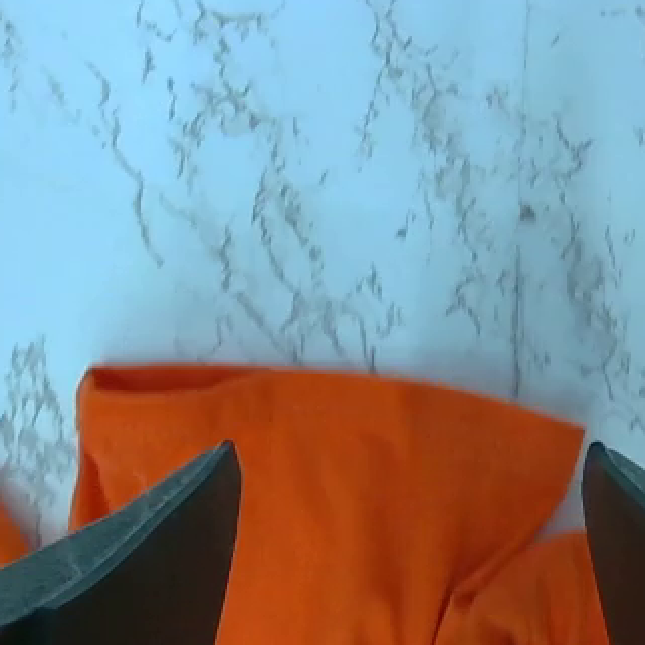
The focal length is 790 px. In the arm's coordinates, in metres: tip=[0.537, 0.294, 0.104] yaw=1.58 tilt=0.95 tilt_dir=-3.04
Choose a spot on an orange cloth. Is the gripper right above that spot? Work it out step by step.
Orange cloth: at (400, 601)
Going straight down, the gripper lands at: (446, 453)
Offset right in the picture ≈ -0.014 m
Offset up in the picture ≈ -0.043 m
Picture right, in the arm's axes = (cos(yaw), sin(yaw)) = (cos(1.58), sin(1.58)) = (-0.009, 1.000)
Picture up, in the arm's axes = (-sin(yaw), cos(yaw)) = (-1.000, -0.009)
Move = offset right × picture right + offset up × picture up = -0.014 × (-0.009, 1.000) + (-0.043) × (-1.000, -0.009) = (0.043, -0.014) m
Target = tip + move = (0.537, 0.294) + (0.043, -0.014) = (0.580, 0.280) m
Length of the move = √(0.043² + (-0.014)²) = 0.045 m
Lined up (within 0.02 m)? 0.045 ≥ 0.02, so no
